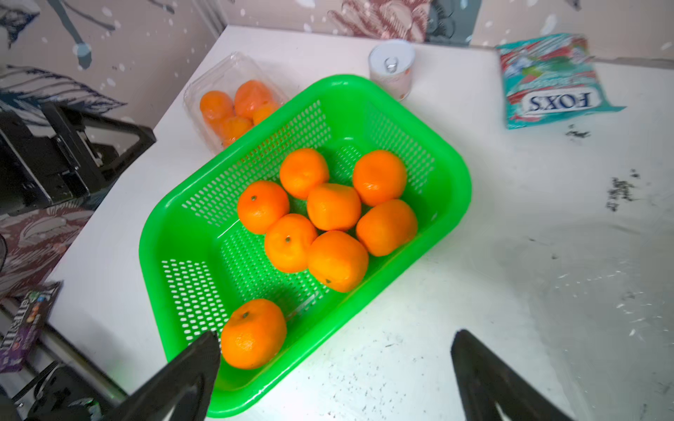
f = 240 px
What's the distance from the claw tips to the green tray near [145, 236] in cm?
Answer: 33.3 centimeters
